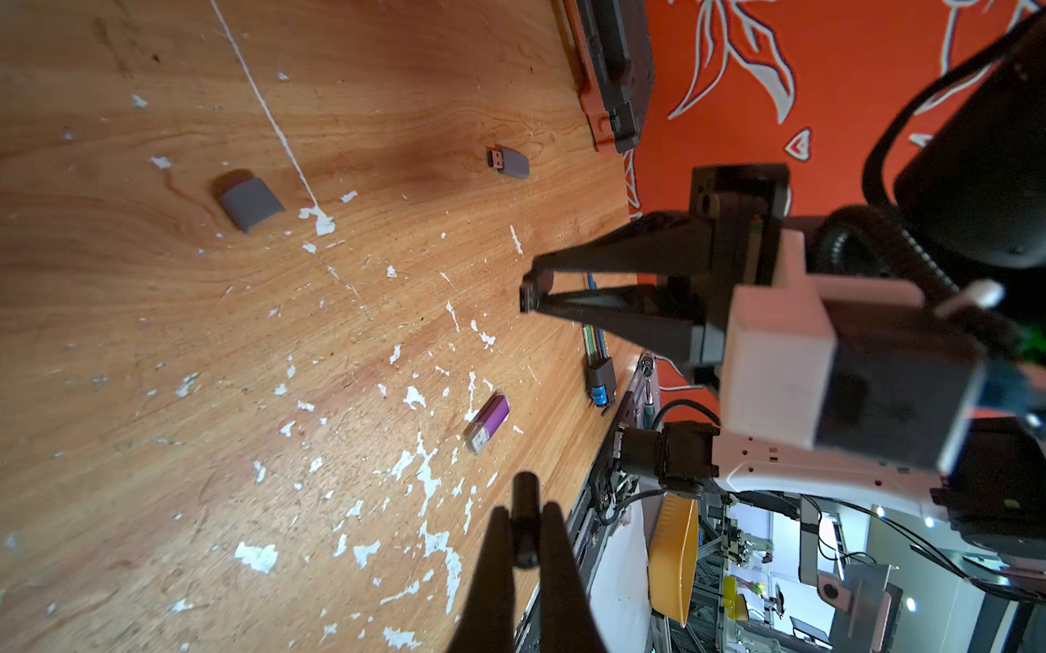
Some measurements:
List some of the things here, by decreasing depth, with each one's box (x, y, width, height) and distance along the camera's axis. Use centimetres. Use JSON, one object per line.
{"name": "yellow plastic bin", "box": [648, 494, 51, 133], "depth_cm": 72.2}
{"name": "purple usb flash drive", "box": [465, 394, 45, 60], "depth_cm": 28.5}

